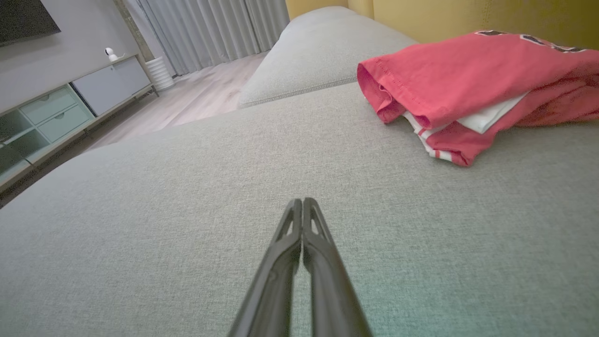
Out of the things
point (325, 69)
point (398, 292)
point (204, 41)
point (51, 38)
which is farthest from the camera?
point (204, 41)

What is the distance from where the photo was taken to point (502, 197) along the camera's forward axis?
6.32 inches

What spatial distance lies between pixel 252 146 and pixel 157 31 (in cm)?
423.5

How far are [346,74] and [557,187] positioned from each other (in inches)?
19.45

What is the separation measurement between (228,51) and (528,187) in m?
3.997

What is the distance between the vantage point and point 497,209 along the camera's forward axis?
156 millimetres

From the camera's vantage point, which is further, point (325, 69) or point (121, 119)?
point (121, 119)

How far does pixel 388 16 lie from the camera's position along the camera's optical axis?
1.001 meters

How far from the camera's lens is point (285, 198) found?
8.15 inches

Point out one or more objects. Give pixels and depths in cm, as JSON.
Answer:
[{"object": "low cabinet", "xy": [60, 107], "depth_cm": 170.7}]

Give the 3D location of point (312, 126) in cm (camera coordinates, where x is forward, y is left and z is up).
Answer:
(29.0, -1.6, 7.7)

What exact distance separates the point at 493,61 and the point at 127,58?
3.202 metres

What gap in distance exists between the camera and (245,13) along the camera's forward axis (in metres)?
3.081

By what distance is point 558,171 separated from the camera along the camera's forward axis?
0.540ft

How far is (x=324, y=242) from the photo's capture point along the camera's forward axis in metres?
0.077

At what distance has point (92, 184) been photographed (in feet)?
1.106

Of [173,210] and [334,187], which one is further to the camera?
[173,210]

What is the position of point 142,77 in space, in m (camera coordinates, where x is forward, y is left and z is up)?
(2.530, 1.770, 1.226)
